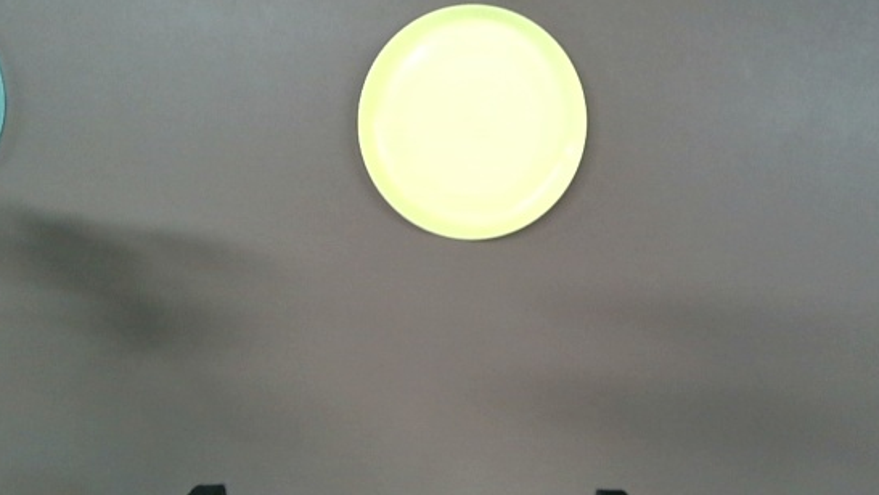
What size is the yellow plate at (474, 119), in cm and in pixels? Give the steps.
True size ≈ 18.7 cm
Edges: (472, 5), (472, 240)
Size in the image = 240 - 5 = 235 px
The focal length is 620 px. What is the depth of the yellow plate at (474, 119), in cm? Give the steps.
Distance = focal length · true size / size in the image = 620 · 18.7 / 235 = 49.3 cm
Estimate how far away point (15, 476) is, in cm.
61.9
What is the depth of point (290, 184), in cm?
53.8
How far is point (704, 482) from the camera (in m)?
0.585
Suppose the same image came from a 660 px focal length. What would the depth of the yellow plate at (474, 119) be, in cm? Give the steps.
Distance = focal length · true size / size in the image = 660 · 18.7 / 235 = 52.5 cm
